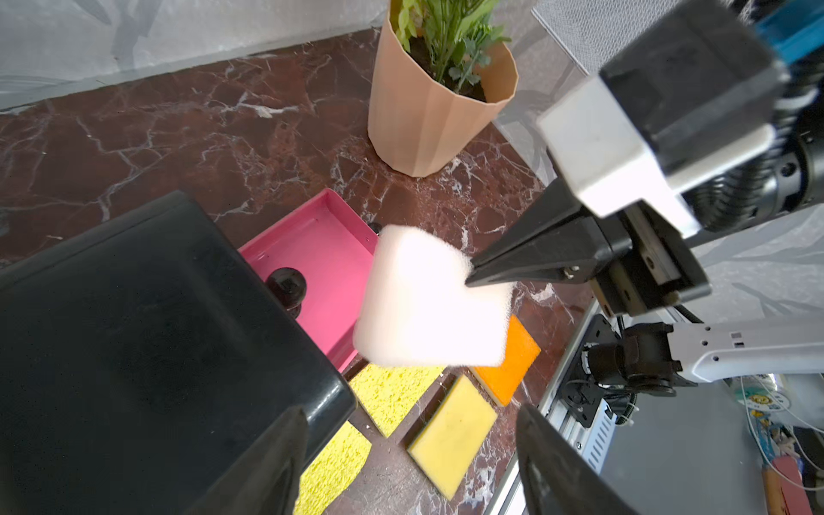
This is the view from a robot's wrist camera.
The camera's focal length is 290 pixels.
If the black knob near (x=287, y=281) were pushed directly away from the orange sponge, would it move to the left or right in the image?
Answer:
Left.
In a horizontally mirrored copy of this shot, the black knob sits on which side of the orange sponge, right or left?
Answer:
Right.
If a lamp at the camera lit two equally pale objects, which would get less light, the black knob or the orange sponge?
Answer:
The orange sponge.
To get the black knob sharp after focusing on the orange sponge, would the focus have to move closer in?
Answer:
Yes.
